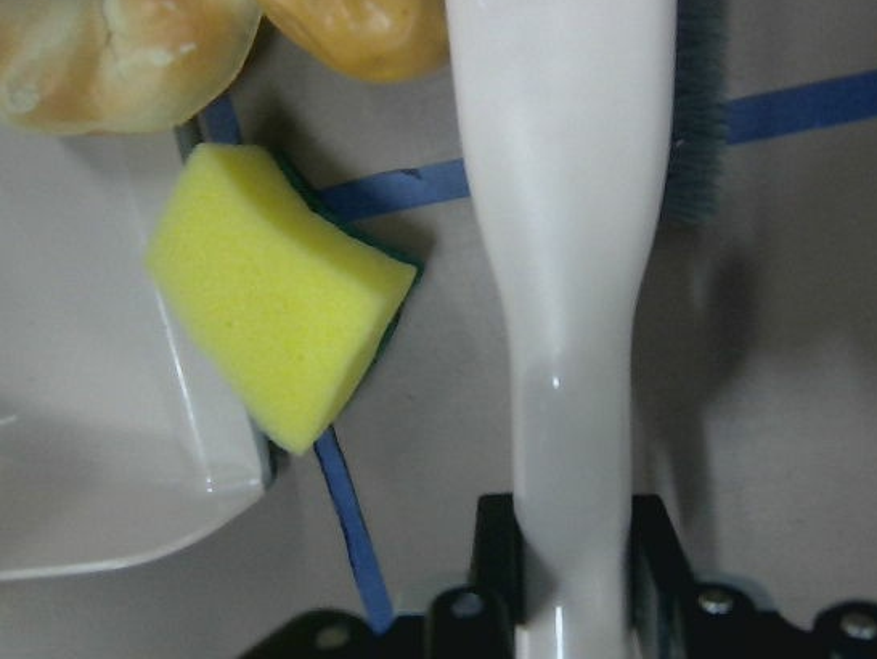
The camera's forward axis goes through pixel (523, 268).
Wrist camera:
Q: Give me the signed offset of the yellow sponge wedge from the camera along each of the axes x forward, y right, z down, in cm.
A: (18.0, -5.7, 0.8)
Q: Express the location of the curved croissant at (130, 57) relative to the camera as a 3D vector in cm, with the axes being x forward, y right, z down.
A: (16.0, -8.5, -4.6)
